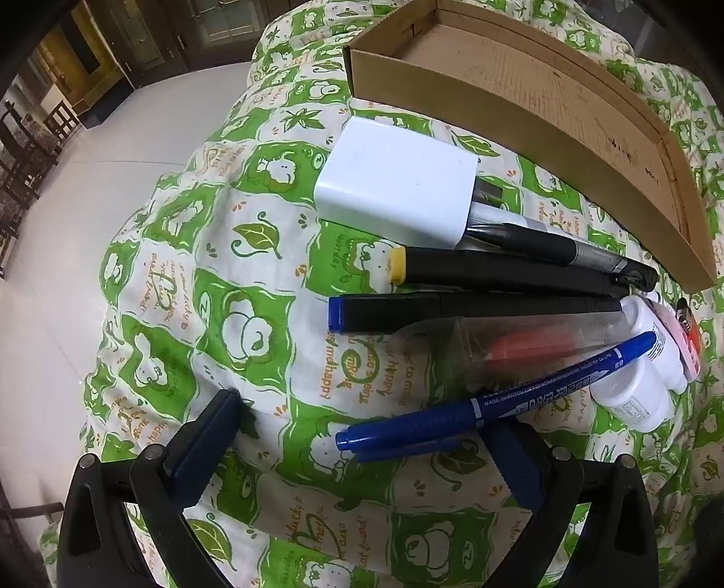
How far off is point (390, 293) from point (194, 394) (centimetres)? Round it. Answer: approx. 8 centimetres
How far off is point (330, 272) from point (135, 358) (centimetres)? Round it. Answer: approx. 9 centimetres
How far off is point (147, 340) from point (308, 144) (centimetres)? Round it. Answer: approx. 12 centimetres
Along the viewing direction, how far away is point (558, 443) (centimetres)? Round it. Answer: approx. 9 centimetres
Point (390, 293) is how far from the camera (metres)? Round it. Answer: approx. 0.10 metres
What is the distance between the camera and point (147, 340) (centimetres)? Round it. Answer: approx. 9 centimetres
